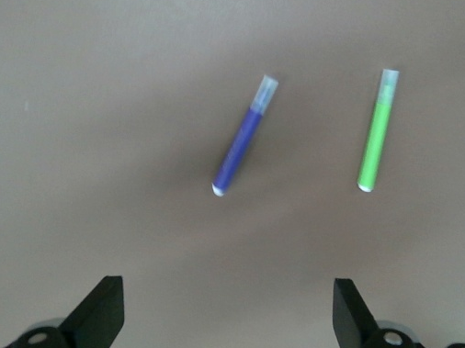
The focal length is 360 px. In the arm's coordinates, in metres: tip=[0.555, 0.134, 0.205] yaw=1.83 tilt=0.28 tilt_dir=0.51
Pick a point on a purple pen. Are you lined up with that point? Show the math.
Purple pen: pixel (245, 137)
Spot straight below the gripper: (226, 139)
Offset right in the picture ≈ 0.019 m
Offset up in the picture ≈ 0.003 m
Picture right, in the arm's axes = (cos(yaw), sin(yaw)) = (cos(1.83), sin(1.83)) = (-0.256, 0.967)
Picture up, in the arm's axes = (-sin(yaw), cos(yaw)) = (-0.967, -0.256)
Move = offset right × picture right + offset up × picture up = 0.019 × (-0.256, 0.967) + 0.003 × (-0.967, -0.256) = (-0.008, 0.018) m
Target = tip + move = (0.555, 0.134) + (-0.008, 0.018) = (0.547, 0.152) m
Distance to move = √((-0.008)² + 0.018²) = 0.01970 m
Lined up (within 0.02 m)? 0.01970 < 0.02, so yes
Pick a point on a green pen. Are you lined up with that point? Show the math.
Green pen: pixel (378, 129)
Spot straight below the gripper: (226, 139)
Offset right in the picture ≈ 0.155 m
Offset up in the picture ≈ 0.007 m
Picture right, in the arm's axes = (cos(yaw), sin(yaw)) = (cos(1.83), sin(1.83)) = (-0.256, 0.967)
Picture up, in the arm's axes = (-sin(yaw), cos(yaw)) = (-0.967, -0.256)
Move = offset right × picture right + offset up × picture up = 0.155 × (-0.256, 0.967) + 0.007 × (-0.967, -0.256) = (-0.046, 0.148) m
Target = tip + move = (0.555, 0.134) + (-0.046, 0.148) = (0.509, 0.282) m
Distance to move = √((-0.046)² + 0.148²) = 0.155 m
Lined up (within 0.02 m)? 0.155 ≥ 0.02, so no
